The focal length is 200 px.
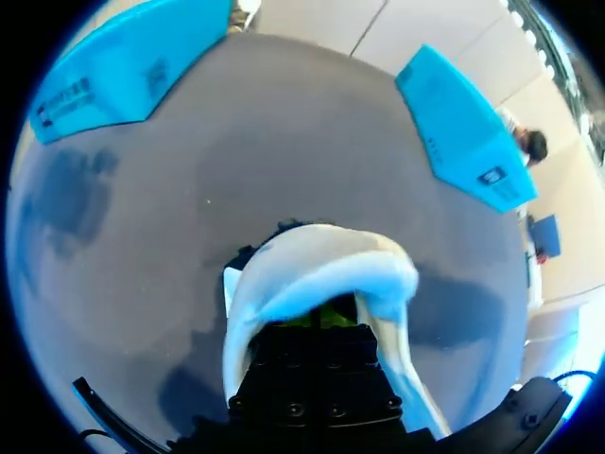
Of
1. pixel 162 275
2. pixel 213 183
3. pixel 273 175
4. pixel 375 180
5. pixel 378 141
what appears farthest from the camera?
pixel 378 141

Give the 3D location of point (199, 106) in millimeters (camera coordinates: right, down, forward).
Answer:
(-135, -146, 167)

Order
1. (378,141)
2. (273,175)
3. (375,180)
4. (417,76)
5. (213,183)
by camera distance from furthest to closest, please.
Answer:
(417,76)
(378,141)
(375,180)
(273,175)
(213,183)

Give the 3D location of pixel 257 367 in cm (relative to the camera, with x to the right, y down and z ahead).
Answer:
(-2.3, 5.3, 6.3)

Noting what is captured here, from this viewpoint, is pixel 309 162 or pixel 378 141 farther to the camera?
pixel 378 141

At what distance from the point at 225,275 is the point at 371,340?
0.353 feet

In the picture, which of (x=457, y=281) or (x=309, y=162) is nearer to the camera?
(x=309, y=162)

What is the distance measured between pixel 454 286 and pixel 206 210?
0.999ft

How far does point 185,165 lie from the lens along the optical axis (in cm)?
14.8

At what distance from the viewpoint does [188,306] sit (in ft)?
0.397

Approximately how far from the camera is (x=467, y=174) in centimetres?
24.6

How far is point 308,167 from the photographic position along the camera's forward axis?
0.622ft

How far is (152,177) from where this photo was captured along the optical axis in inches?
5.24

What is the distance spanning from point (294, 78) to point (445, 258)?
336 millimetres

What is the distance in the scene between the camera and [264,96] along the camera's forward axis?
0.200m

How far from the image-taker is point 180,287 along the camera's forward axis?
0.123 meters

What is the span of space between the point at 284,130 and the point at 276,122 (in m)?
0.015

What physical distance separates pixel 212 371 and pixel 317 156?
22.2 cm

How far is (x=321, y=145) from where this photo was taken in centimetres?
20.4

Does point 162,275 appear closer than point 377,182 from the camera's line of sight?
Yes

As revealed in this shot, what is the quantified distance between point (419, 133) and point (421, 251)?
0.227 m

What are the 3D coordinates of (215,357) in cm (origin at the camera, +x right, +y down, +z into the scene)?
(-7.7, 9.5, 11.6)

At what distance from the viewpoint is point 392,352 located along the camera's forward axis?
7.6 cm
